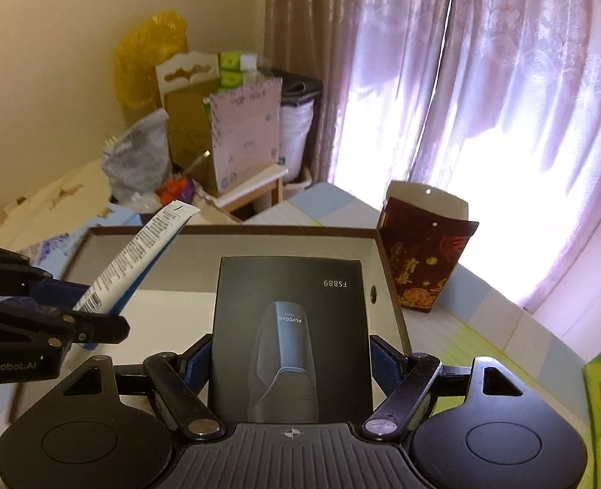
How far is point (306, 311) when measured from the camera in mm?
130

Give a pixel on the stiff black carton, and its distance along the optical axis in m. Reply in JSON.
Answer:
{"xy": [291, 335], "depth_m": 0.123}

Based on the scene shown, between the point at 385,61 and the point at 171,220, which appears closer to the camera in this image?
the point at 171,220

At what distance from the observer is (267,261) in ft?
0.465

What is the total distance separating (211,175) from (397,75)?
0.887 meters

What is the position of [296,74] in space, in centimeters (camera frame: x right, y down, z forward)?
(-1.6, -90.7, 142.8)

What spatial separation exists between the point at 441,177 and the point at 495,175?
9.74 inches

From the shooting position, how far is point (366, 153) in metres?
1.417

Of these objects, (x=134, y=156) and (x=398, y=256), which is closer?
(x=398, y=256)

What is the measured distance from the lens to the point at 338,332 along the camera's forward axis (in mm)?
126

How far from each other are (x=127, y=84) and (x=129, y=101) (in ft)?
0.284

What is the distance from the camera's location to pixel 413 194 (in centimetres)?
33.1

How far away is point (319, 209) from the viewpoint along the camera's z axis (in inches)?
20.95

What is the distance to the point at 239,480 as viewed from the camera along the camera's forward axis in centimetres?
3.9

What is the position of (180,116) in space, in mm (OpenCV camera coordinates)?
(-422, -465, 951)

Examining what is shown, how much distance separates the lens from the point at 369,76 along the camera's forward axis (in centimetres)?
119.2

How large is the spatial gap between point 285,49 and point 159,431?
1838mm

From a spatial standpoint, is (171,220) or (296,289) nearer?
(296,289)
